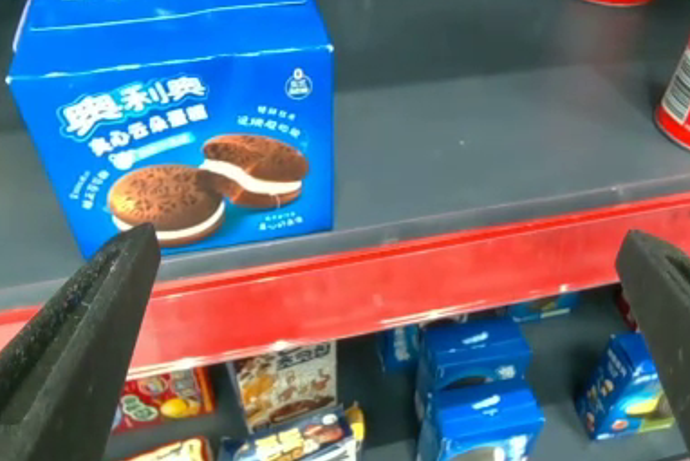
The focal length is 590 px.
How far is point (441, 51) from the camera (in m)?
0.394
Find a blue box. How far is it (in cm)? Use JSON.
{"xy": [174, 100], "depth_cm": 21.1}
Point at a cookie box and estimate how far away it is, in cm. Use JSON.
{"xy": [483, 420], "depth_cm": 52.2}
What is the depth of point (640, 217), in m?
0.298
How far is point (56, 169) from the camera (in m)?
0.219
